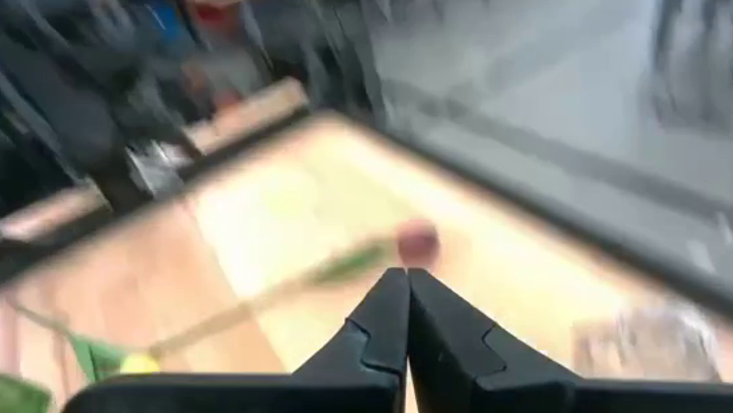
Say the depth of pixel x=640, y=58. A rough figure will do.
Its depth is about 245 cm.

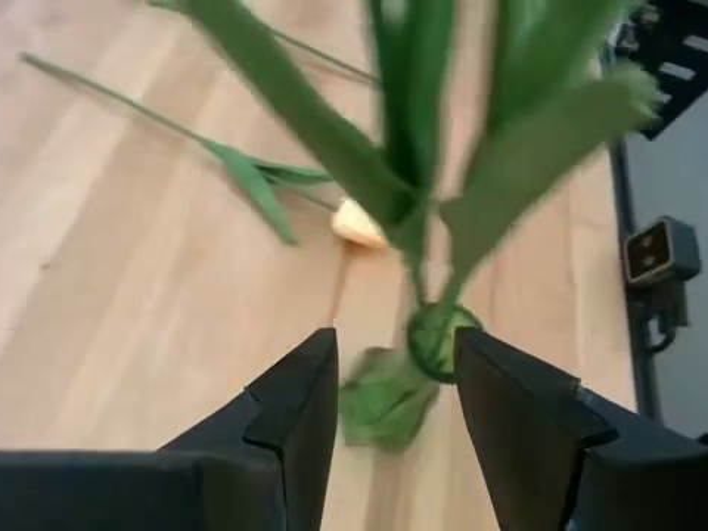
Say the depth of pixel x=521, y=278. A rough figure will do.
Its depth is about 38 cm.

